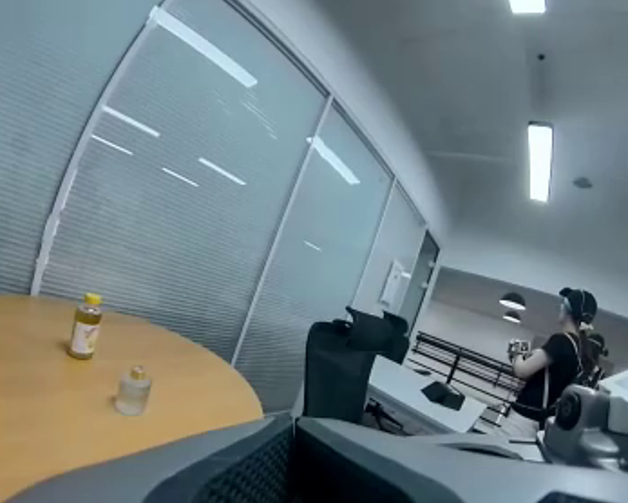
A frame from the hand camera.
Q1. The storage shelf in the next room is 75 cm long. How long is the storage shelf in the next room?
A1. The storage shelf in the next room is 75 cm long.

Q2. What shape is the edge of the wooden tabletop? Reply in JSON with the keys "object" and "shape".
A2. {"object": "wooden tabletop", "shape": "rounded"}

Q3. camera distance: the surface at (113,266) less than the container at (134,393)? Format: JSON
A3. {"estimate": false}

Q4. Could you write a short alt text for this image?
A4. A tilted view of an office with two small bottles on a wooden table, a frosted glass partition and a person in a black cap in the background.

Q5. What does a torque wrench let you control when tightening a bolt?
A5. How much turning force is applied

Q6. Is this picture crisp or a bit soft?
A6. A bit soft and grainy

